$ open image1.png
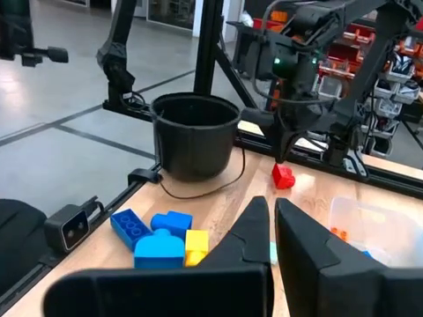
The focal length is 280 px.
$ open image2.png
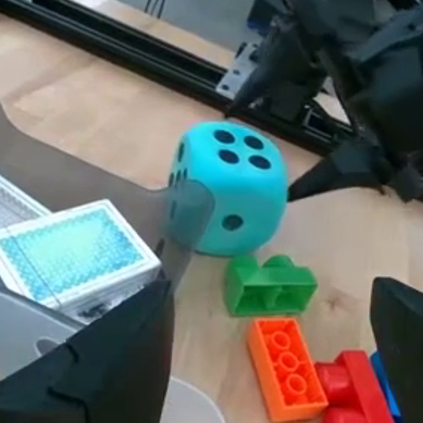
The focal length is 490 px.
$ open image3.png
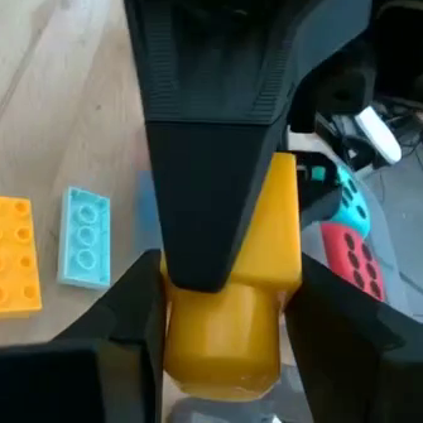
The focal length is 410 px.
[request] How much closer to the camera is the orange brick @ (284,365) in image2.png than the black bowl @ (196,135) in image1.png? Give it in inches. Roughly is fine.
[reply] 7
